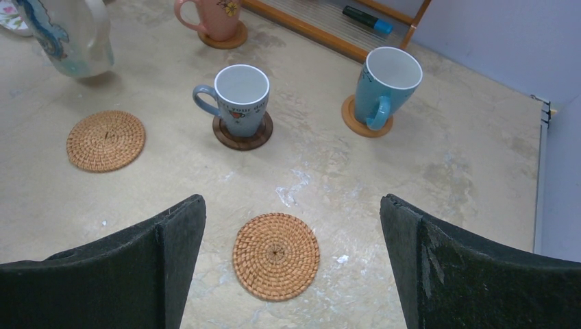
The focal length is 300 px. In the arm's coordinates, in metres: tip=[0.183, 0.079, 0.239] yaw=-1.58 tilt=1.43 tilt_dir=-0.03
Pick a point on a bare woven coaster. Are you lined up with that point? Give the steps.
Bare woven coaster: at (275, 253)
Spot straight below the gripper: (269, 281)
Offset right in the image ≈ 0.006 m
Offset up in the image ≈ 0.032 m
Image right, in the arm's axes = (cos(yaw), sin(yaw)) = (cos(-1.58), sin(-1.58)) = (-0.009, -1.000)
Image up, in the arm's axes = (-sin(yaw), cos(yaw)) = (1.000, -0.009)
Move = offset right × image right + offset up × image up = 0.006 × (-0.009, -1.000) + 0.032 × (1.000, -0.009) = (0.032, -0.006) m
Goal = tip + move = (0.183, 0.079) + (0.032, -0.006) = (0.215, 0.073) m
Length of the move = √(0.032² + (-0.006)²) = 0.033 m
Lined up (within 0.02 m)? 0.033 ≥ 0.02, so no
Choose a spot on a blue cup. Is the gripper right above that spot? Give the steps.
Blue cup: at (374, 109)
Spot straight below the gripper: (269, 281)
Offset right in the image ≈ 0.140 m
Offset up in the image ≈ 0.230 m
Image right, in the arm's axes = (cos(yaw), sin(yaw)) = (cos(-1.58), sin(-1.58)) = (-0.009, -1.000)
Image up, in the arm's axes = (-sin(yaw), cos(yaw)) = (1.000, -0.009)
Move = offset right × image right + offset up × image up = 0.140 × (-0.009, -1.000) + 0.230 × (1.000, -0.009) = (0.229, -0.142) m
Goal = tip + move = (0.183, 0.079) + (0.229, -0.142) = (0.412, -0.063) m
Length of the move = √(0.229² + (-0.142)²) = 0.269 m
Lined up (within 0.02 m)? 0.269 ≥ 0.02, so no
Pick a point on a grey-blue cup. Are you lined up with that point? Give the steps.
Grey-blue cup: at (240, 89)
Spot straight below the gripper: (269, 281)
Offset right in the image ≈ -0.051 m
Offset up in the image ≈ 0.232 m
Image right, in the arm's axes = (cos(yaw), sin(yaw)) = (cos(-1.58), sin(-1.58)) = (-0.009, -1.000)
Image up, in the arm's axes = (-sin(yaw), cos(yaw)) = (1.000, -0.009)
Move = offset right × image right + offset up × image up = -0.051 × (-0.009, -1.000) + 0.232 × (1.000, -0.009) = (0.232, 0.049) m
Goal = tip + move = (0.183, 0.079) + (0.232, 0.049) = (0.415, 0.128) m
Length of the move = √(0.232² + 0.049²) = 0.237 m
Lined up (within 0.02 m)? 0.237 ≥ 0.02, so no
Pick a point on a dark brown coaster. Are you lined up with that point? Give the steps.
Dark brown coaster: at (238, 143)
Spot straight below the gripper: (269, 281)
Offset right in the image ≈ -0.052 m
Offset up in the image ≈ 0.188 m
Image right, in the arm's axes = (cos(yaw), sin(yaw)) = (cos(-1.58), sin(-1.58)) = (-0.009, -1.000)
Image up, in the arm's axes = (-sin(yaw), cos(yaw)) = (1.000, -0.009)
Move = offset right × image right + offset up × image up = -0.052 × (-0.009, -1.000) + 0.188 × (1.000, -0.009) = (0.188, 0.050) m
Goal = tip + move = (0.183, 0.079) + (0.188, 0.050) = (0.371, 0.129) m
Length of the move = √(0.188² + 0.050²) = 0.195 m
Lined up (within 0.02 m)? 0.195 ≥ 0.02, so no
